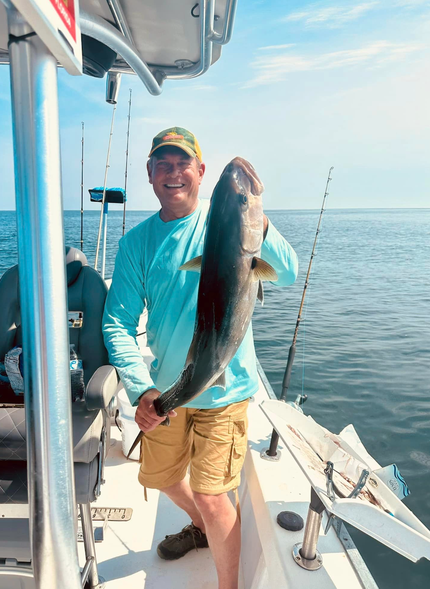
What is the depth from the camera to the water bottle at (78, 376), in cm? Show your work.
Opposite edges: (73, 345), (76, 401)
Physical size across the line of sight ≈ 36.5 cm
Apparent size = √((76 − 73)² + (401 − 345)²) = 56 px
Focal length ≈ 400 px
Distance from the camera = focal length × physical size / apparent size = 400 × 36.5 / 56 = 260.7 cm
